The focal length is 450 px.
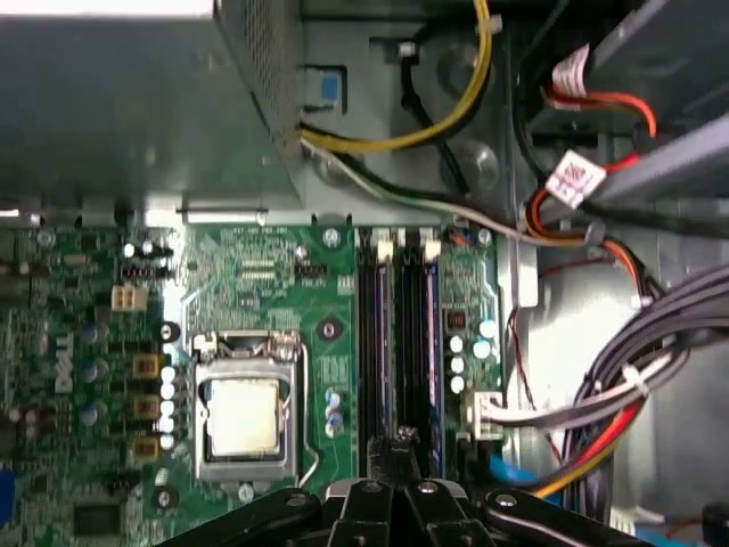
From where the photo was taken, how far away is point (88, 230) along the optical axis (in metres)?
0.21

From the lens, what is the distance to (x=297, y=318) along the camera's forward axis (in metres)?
0.21

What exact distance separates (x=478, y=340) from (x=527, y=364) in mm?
40

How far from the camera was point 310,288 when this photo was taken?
0.21 m

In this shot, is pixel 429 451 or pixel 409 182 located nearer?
pixel 429 451

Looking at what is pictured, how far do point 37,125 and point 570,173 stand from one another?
0.508 ft

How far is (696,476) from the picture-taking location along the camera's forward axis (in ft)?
0.77

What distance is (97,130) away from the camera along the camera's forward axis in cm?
12.0

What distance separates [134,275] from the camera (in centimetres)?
20.7

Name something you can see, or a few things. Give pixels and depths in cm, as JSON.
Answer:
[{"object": "green motherboard", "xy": [262, 298], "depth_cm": 21.1}]

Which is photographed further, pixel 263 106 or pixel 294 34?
pixel 294 34

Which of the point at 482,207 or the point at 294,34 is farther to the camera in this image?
the point at 482,207

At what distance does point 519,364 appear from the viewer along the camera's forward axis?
213mm

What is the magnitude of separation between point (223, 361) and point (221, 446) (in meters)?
0.04

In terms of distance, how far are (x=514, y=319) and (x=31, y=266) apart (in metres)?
0.23

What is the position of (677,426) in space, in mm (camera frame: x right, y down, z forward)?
(166, 78, 236)

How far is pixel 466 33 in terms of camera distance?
23.3 centimetres

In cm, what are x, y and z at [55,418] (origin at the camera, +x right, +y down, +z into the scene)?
(-14.0, 6.3, 20.4)
